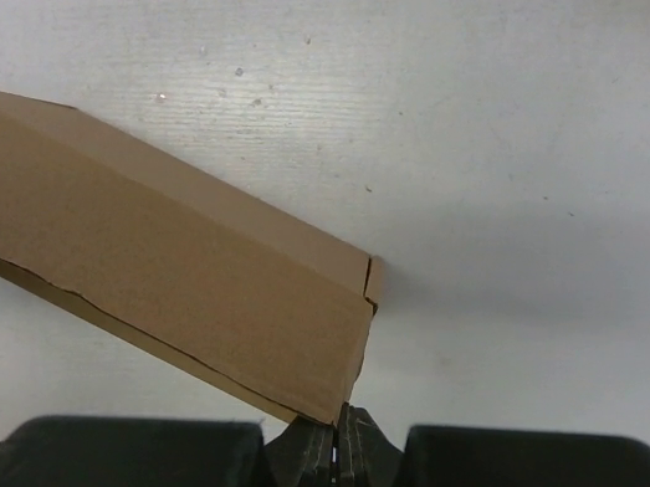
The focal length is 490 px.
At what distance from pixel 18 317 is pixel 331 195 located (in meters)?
0.19

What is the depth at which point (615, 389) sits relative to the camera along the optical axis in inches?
9.98

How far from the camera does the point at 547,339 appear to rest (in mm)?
252

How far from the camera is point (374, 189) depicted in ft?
0.81

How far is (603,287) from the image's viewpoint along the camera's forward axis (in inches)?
9.62

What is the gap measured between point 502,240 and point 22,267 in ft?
0.68

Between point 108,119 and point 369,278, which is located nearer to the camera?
point 369,278

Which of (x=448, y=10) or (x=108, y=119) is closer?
(x=448, y=10)

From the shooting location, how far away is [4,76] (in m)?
0.25

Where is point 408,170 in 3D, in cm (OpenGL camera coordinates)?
(4.2, 3.6, -24.3)

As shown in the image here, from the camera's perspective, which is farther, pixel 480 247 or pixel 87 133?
pixel 480 247

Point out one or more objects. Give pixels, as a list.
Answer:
- paper box (163, 245)

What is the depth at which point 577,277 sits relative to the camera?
0.803ft

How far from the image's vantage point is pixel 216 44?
241mm

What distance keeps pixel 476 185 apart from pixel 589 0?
0.10m

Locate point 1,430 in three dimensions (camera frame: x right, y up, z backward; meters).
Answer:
(-0.189, -0.110, -0.293)

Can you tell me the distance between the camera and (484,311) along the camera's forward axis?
252mm
